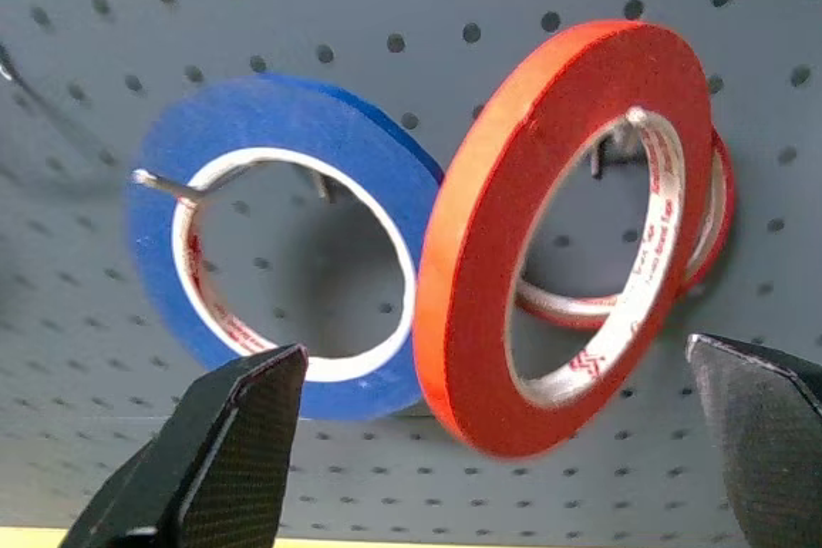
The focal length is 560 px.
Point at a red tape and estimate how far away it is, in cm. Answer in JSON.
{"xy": [599, 76], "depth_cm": 11.4}
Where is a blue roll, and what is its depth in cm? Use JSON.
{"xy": [248, 120], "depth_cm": 14.5}
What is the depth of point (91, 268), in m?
0.24
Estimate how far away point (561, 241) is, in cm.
19.3
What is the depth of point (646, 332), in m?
0.19
